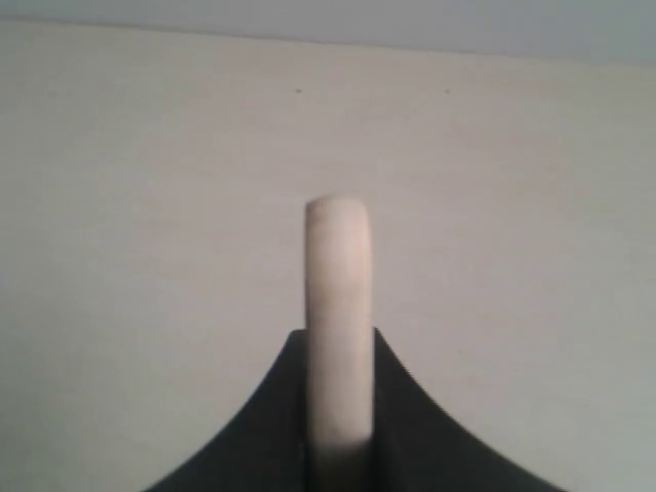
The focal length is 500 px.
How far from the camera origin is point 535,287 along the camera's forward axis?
29.1cm

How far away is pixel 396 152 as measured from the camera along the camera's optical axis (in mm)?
357

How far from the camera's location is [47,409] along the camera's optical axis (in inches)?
10.58

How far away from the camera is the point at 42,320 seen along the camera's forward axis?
0.299 metres

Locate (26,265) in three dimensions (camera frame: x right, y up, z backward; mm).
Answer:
(-189, -25, -321)

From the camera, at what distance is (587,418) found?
25.1cm

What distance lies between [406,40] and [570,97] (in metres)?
0.133

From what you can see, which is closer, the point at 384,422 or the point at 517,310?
the point at 384,422

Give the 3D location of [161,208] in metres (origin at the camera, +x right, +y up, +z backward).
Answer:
(-0.111, 0.012, -0.341)

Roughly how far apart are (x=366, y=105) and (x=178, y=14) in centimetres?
18.7

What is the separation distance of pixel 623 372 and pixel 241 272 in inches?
8.48

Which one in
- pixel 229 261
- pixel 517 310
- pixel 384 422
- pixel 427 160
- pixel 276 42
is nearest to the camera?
pixel 384 422

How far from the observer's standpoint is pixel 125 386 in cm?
27.3

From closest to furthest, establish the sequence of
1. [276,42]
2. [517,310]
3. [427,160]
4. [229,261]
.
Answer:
[517,310], [229,261], [427,160], [276,42]

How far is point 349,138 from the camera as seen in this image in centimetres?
36.7

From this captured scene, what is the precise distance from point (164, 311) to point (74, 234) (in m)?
0.090

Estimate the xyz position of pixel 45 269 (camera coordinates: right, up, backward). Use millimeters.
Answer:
(-175, -27, -319)

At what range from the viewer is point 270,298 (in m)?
0.298

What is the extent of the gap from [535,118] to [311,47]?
19.1 centimetres

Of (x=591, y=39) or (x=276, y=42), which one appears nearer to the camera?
(x=591, y=39)

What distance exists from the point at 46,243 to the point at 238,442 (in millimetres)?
308

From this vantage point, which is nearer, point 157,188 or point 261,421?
point 261,421

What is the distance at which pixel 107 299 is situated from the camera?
0.997 feet
